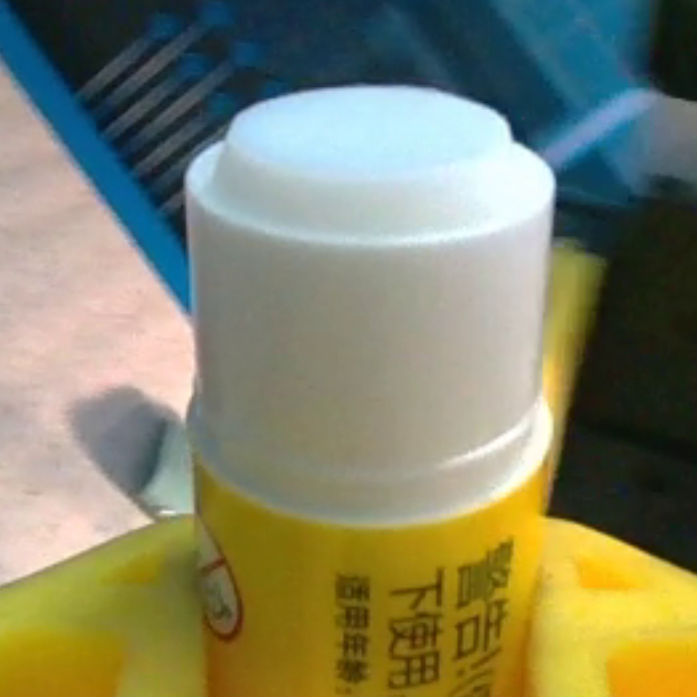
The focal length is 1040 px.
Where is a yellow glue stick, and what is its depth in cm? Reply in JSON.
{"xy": [371, 219], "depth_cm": 5.6}
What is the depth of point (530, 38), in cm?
71.4
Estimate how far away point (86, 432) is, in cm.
58.5
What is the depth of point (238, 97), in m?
0.779
